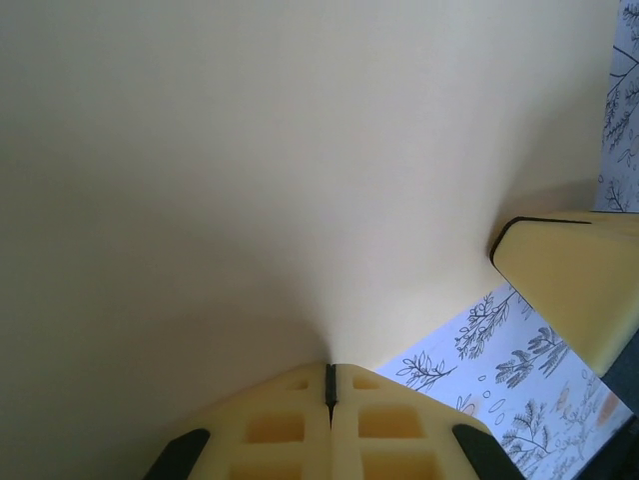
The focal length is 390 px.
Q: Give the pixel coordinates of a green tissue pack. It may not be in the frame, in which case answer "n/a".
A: n/a
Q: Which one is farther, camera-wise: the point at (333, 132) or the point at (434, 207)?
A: The point at (434, 207)
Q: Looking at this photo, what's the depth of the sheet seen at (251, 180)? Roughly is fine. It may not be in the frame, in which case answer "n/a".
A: 3 inches
